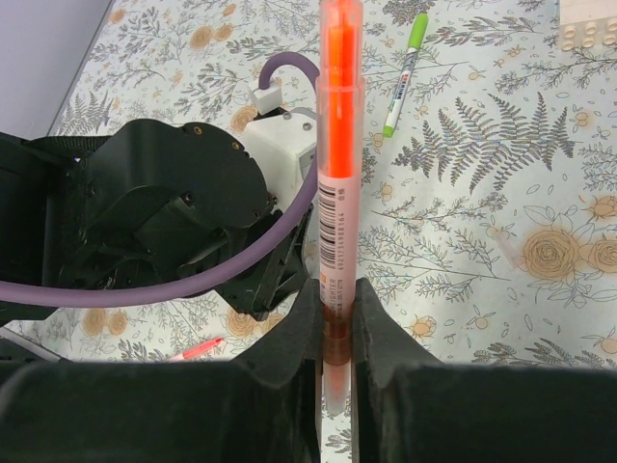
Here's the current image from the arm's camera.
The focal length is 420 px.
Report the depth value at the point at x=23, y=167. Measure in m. 0.204 m, roughly.
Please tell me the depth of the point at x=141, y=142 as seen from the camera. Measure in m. Somewhere near 0.177 m.
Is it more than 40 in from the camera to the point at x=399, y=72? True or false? false
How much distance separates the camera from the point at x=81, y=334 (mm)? The point at x=81, y=334 sits about 527 mm away.
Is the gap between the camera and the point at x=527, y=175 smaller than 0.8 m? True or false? true
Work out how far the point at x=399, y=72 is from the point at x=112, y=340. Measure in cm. My estimate is 44.3 cm.
